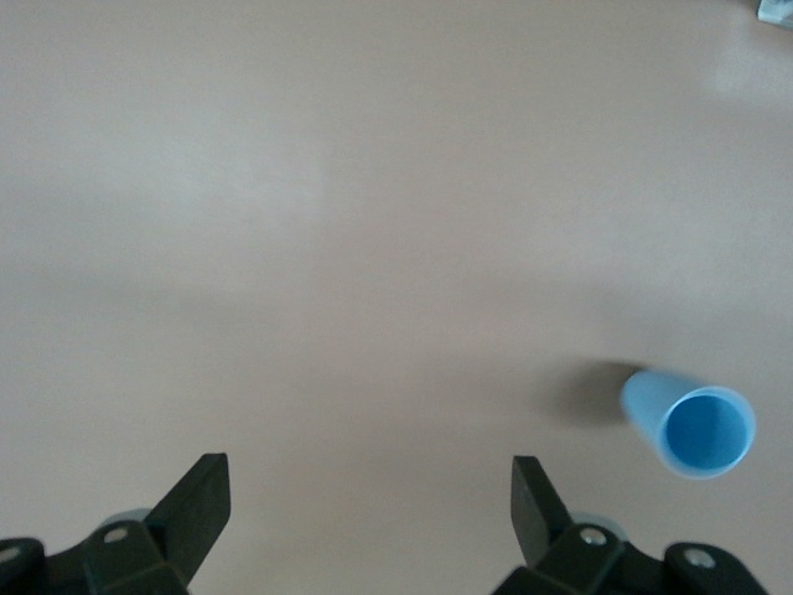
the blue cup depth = 44.3 cm
